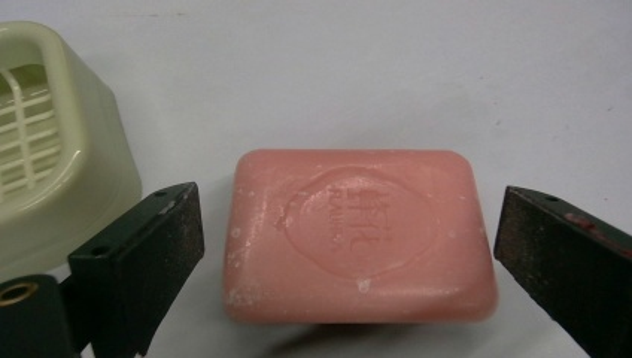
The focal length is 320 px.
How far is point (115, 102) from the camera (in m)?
0.144
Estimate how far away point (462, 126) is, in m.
0.143
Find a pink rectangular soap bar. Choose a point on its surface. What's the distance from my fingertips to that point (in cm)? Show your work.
Where the fingertips would meet: at (343, 200), depth ≈ 11.4 cm
Pink rectangular soap bar: at (358, 246), depth ≈ 8.8 cm
Ahead = object depth − fingertip depth = 8.8 − 11.4 = -2.6 cm
Right of the fingertips ≈ 0.2 cm
Down from the fingertips ≈ 1.1 cm
Distance = √(ahead² + right² + down²) = √((-2.6)² + 0.2² + 1.1²) = 2.8 cm
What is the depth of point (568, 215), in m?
0.071
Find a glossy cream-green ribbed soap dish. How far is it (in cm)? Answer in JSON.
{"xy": [69, 175], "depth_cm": 9.3}
